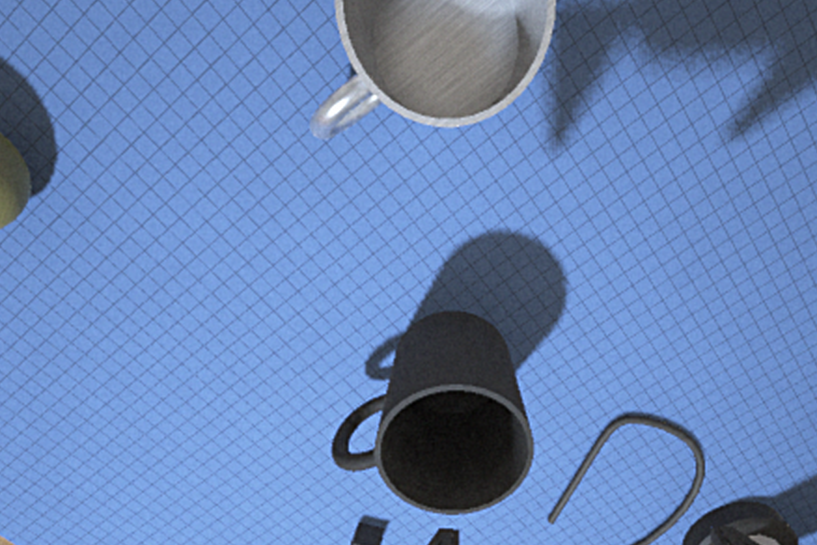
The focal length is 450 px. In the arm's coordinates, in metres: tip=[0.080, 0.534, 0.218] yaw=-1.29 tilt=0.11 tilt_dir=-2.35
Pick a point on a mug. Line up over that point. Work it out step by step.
Mug: at (446, 428)
Going straight down, the gripper lands at: (510, 315)
Gap right in the image ≈ -0.047 m
Gap up in the image ≈ -0.072 m
Image right, in the arm's axes = (cos(yaw), sin(yaw)) = (cos(-1.29), sin(-1.29)) = (0.277, -0.961)
Image up, in the arm's axes = (-sin(yaw), cos(yaw)) = (0.961, 0.277)
Move = gap right · image right + gap up · image up = -0.047 · (0.277, -0.961) + (-0.072) · (0.961, 0.277) = (-0.082, 0.025) m
New position = tip + move = (0.080, 0.534) + (-0.082, 0.025) = (-0.002, 0.559) m
Length of the move = √((-0.082)² + 0.025²) = 0.086 m
Lined up before the move (within 0.02 m)? 0.086 ≥ 0.02, so no
